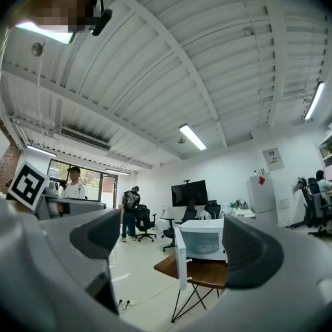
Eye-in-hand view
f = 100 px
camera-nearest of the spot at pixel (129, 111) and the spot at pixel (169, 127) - the spot at pixel (129, 111)
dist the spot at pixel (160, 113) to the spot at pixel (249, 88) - 6.4 feet
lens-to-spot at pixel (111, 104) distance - 5.5 feet
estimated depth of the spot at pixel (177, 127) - 7.7 feet
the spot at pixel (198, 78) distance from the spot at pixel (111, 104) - 5.6 feet
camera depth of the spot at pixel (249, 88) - 4.0 feet
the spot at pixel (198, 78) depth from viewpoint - 3.8 feet
